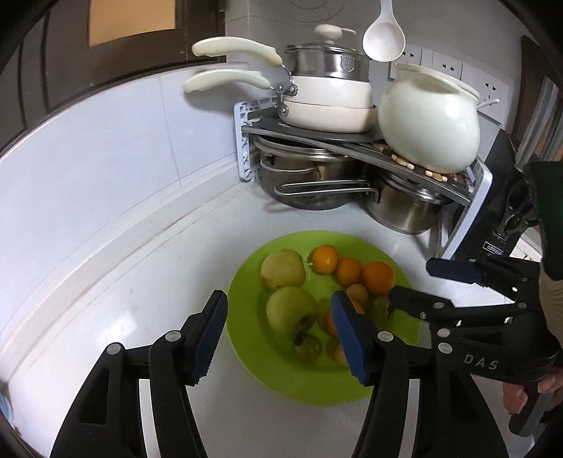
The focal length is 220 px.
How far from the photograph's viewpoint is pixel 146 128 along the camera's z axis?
24.0 centimetres

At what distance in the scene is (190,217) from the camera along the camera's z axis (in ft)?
1.170

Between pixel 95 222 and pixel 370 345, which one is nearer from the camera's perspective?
pixel 370 345

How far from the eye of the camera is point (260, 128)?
0.319m

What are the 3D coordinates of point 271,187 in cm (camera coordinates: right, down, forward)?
(-1.3, -9.1, 37.4)

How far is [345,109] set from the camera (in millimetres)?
258

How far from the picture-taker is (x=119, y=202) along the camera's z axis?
10.14 inches

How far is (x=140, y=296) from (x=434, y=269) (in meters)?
0.341

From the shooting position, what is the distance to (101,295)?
231 millimetres

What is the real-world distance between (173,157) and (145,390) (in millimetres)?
331

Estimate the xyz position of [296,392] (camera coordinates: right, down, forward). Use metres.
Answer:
(0.015, 0.135, 0.154)

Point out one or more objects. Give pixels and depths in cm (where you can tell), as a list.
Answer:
- grey corner rack [317,139]: 27.8 cm
- white ladle [384,39]
- white pot [428,127]: 17.6 cm
- larger orange [378,277]: 21.7 cm
- lime-green plate [317,384]: 16.2 cm

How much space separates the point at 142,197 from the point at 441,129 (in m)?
0.419

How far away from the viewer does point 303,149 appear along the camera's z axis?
0.928 feet

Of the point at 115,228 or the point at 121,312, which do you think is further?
the point at 115,228

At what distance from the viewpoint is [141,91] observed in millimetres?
202

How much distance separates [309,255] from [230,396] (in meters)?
0.196

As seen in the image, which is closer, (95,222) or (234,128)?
(95,222)
